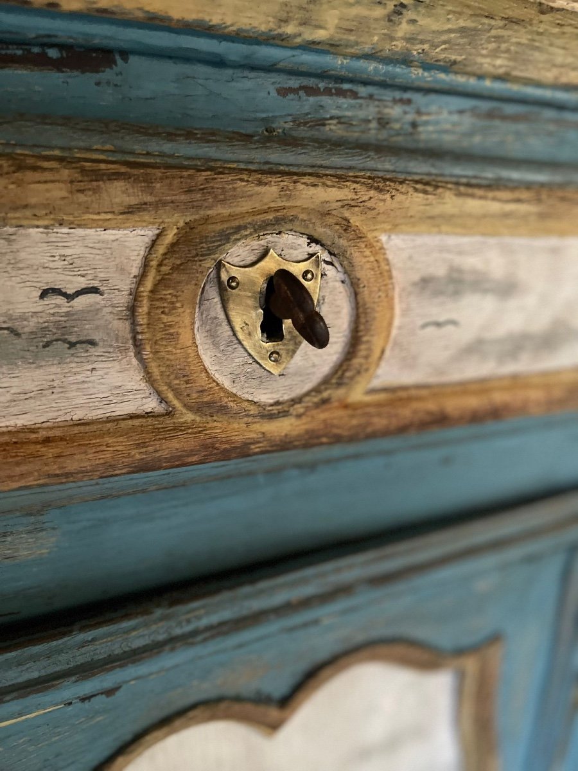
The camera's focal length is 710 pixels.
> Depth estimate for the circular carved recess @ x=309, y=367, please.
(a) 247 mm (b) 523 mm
a
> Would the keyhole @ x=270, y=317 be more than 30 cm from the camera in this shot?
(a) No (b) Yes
a
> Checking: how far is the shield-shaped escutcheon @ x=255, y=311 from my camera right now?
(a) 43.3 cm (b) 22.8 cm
b
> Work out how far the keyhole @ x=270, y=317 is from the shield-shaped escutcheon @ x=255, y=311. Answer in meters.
0.005 m
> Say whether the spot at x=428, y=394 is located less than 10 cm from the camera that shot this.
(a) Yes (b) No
b
